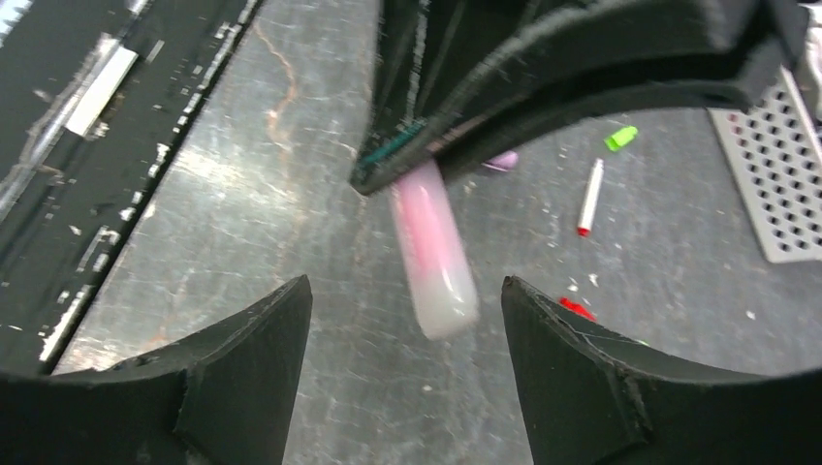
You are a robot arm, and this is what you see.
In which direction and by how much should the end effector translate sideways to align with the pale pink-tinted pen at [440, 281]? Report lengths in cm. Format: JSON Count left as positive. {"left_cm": -1.1}
